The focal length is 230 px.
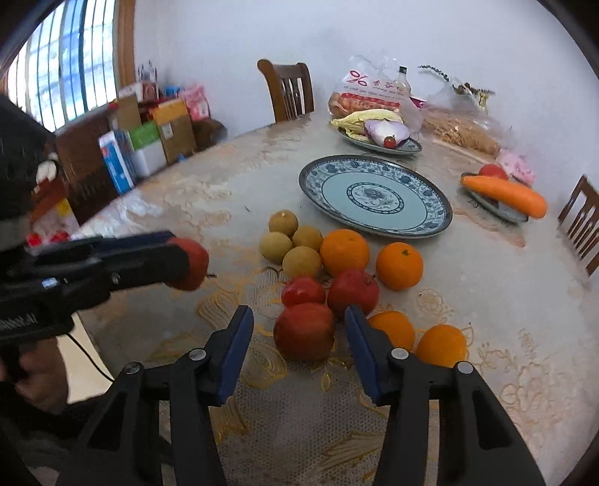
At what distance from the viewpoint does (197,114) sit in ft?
4.596

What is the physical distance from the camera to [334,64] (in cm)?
93.1

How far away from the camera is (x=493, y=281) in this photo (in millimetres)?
166

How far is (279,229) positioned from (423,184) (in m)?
0.205

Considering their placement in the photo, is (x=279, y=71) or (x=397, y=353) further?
(x=279, y=71)

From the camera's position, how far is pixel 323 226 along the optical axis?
21.1 cm

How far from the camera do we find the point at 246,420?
0.095 meters

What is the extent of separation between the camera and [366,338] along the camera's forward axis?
86 mm

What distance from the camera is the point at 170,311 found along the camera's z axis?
14.0cm

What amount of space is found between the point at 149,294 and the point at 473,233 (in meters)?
0.335

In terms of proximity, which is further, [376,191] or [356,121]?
[356,121]

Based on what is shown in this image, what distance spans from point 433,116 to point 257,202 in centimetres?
68.7

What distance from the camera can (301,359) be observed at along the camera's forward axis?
0.114m

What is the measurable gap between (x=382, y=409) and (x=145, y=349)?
151 mm

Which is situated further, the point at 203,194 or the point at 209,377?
the point at 203,194

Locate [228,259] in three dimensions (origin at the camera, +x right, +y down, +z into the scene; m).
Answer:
(-0.058, 0.007, 0.178)

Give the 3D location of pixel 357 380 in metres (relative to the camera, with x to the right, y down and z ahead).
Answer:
(0.032, 0.074, 0.114)
